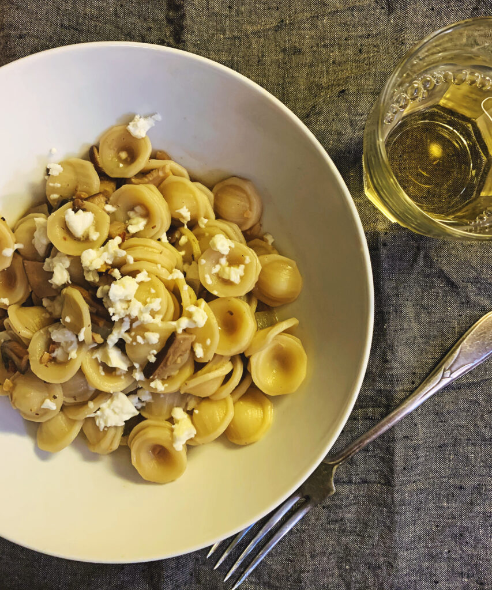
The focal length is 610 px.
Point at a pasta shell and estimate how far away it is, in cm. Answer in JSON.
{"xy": [231, 262], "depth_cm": 24.4}
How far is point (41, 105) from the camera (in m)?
0.234
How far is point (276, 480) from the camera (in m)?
0.235
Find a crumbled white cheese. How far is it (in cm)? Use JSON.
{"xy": [115, 411], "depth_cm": 23.7}
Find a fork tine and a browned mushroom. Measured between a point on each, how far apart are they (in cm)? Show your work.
Fork tine: pixel (265, 530), depth ≈ 27.9 cm
Browned mushroom: pixel (170, 356), depth ≈ 23.0 cm
Gap in the image plane ≈ 9.2 cm
Depth gap = 27.9 − 23.0 = 4.9 cm
Total distance = √(gap in the image plane² + depth gap²) = √(9.2² + 4.9²) = 10.4 cm
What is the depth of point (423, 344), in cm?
28.4
